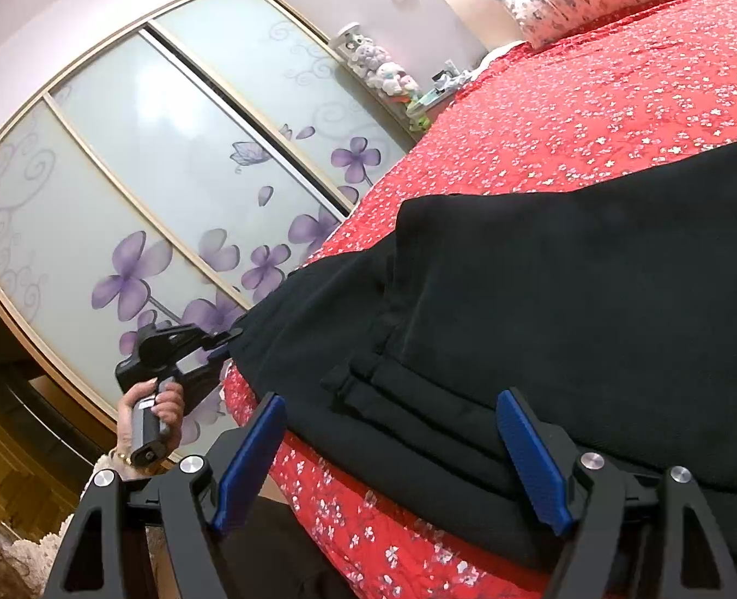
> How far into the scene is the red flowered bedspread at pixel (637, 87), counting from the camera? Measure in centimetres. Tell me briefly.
Somewhere near 24.9 cm.
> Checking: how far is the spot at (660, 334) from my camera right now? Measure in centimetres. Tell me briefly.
The camera is 9.3 cm from the spot at (660, 334).
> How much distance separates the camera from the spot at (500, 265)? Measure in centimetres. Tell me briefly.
Close to 17.2 cm.
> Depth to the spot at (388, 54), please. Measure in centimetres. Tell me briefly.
I'd estimate 180.3 cm.
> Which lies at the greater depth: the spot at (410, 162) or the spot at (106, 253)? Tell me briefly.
the spot at (106, 253)
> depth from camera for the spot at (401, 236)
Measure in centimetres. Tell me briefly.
I'd say 24.0 cm.
